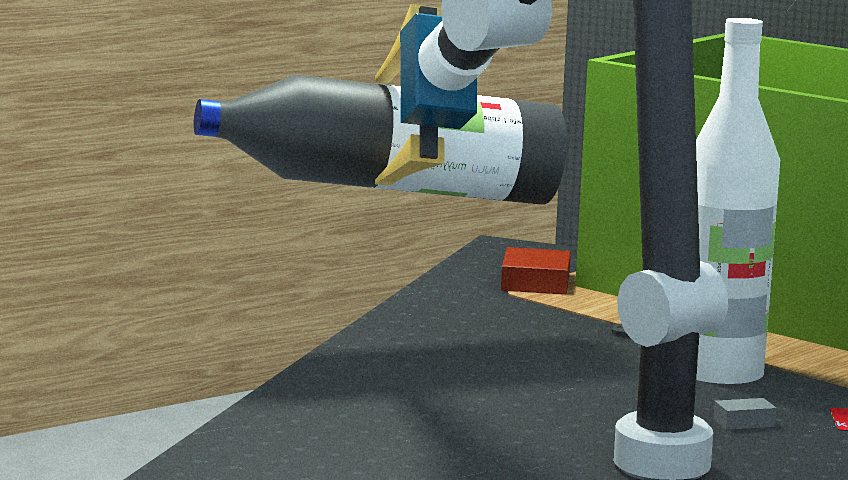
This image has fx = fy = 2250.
The estimated distance from the box at column 535, row 270 to the spot at column 687, row 275 is 0.51 m.
In camera coordinates, the bottle at column 738, row 210 has a depth of 1.85 m.
As the crow flies, the bottle at column 738, row 210 to the block at column 744, row 413 is 0.18 m.
